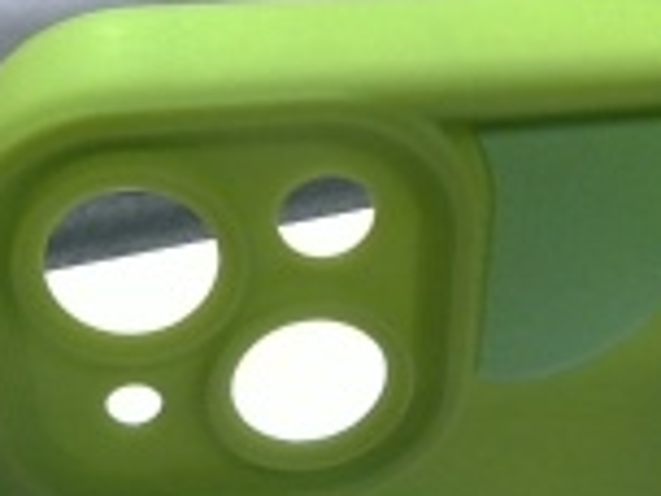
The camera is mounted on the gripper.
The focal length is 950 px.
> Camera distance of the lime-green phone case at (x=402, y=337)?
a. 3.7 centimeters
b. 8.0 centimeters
b.
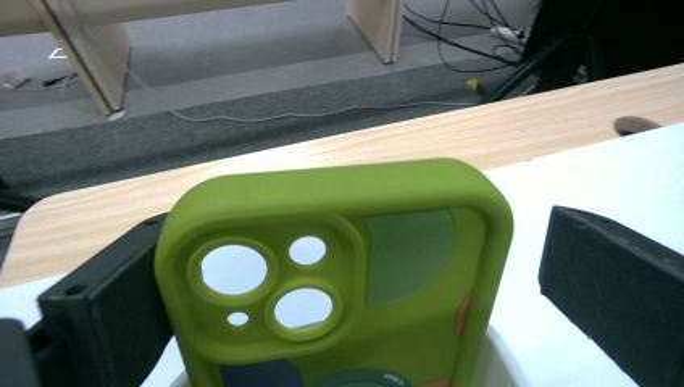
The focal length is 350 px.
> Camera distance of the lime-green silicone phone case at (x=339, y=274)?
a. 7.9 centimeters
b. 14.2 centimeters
a.
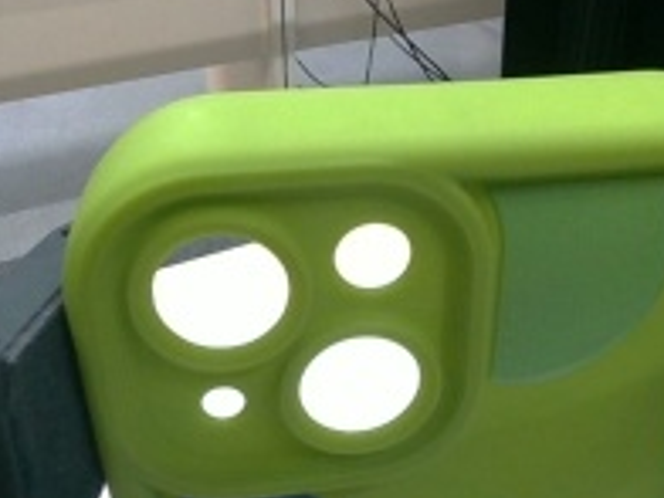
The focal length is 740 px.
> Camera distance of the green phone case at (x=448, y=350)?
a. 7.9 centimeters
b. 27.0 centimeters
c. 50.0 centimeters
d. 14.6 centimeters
a.
